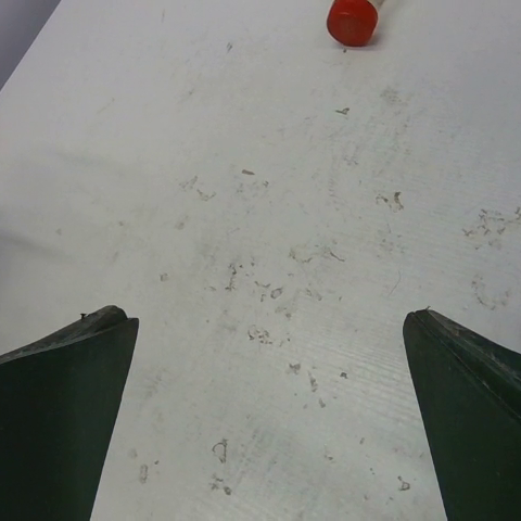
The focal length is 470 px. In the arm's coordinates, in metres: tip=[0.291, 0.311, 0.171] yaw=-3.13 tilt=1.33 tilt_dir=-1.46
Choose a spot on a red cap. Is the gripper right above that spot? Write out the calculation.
Red cap: at (350, 22)
Where the gripper would land: (366, 396)
Gap right in the picture ≈ 0.015 m (measured in the arm's xy plane; from this camera angle, the point appears left of the landing spot)
Gap up in the picture ≈ 0.292 m
Picture right, in the arm's axes = (cos(yaw), sin(yaw)) = (cos(-3.13), sin(-3.13)) = (-1.000, -0.012)
Picture up, in the arm's axes = (-sin(yaw), cos(yaw)) = (0.012, -1.000)
Move = gap right * picture right + gap up * picture up = 0.015 * (-1.000, -0.012) + 0.292 * (0.012, -1.000) = (-0.011, -0.292) m
Target = tip + move = (0.291, 0.311) + (-0.011, -0.292) = (0.280, 0.019) m
Length of the move = sqrt((-0.011)^2 + (-0.292)^2) = 0.292 m
Lined up (within 0.02 m)? 0.292 >= 0.02, so no
